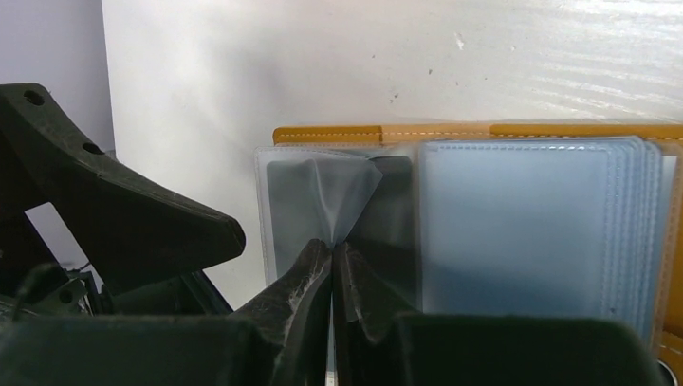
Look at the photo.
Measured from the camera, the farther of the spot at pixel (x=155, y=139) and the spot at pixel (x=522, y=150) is the spot at pixel (x=155, y=139).
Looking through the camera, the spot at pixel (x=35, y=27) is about 46.8 centimeters away.
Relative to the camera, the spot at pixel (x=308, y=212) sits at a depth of 14.9 centimeters.
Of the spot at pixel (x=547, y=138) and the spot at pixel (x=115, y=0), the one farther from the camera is the spot at pixel (x=115, y=0).
